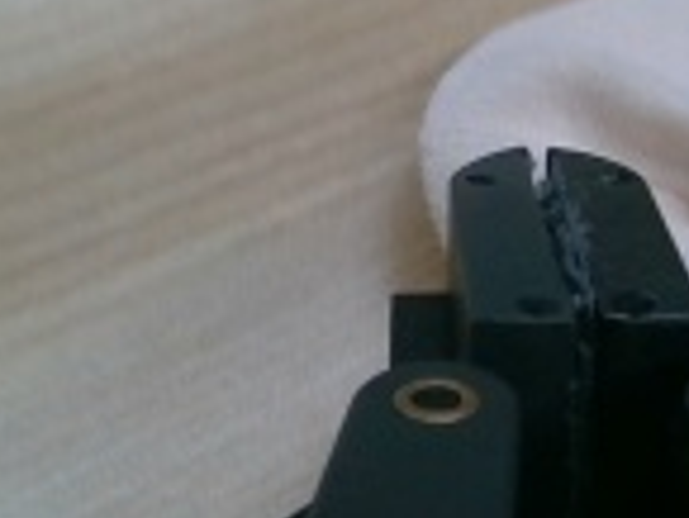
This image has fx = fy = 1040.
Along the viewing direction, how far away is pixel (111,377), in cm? about 12 centimetres
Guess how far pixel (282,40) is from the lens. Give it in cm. about 14 centimetres
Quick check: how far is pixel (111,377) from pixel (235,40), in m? about 0.05 metres
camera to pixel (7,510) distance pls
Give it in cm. about 11 centimetres
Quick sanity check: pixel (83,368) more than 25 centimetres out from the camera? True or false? false
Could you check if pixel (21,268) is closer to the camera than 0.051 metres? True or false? false
